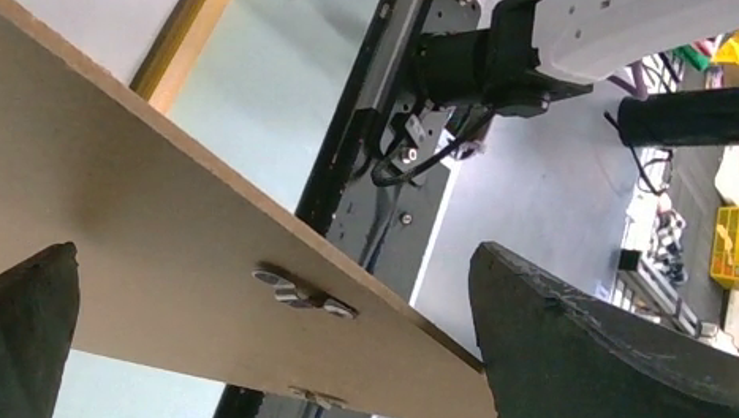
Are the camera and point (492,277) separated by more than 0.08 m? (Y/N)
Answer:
Y
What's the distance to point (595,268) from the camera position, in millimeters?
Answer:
Estimated at 883 mm.
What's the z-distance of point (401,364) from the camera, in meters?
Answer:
Depth: 0.162 m.
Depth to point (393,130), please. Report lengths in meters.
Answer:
Somewhere near 0.577 m.
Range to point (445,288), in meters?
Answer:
That's 0.652 m.
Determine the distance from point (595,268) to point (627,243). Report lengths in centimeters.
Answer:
Around 9.2 cm, point to point.
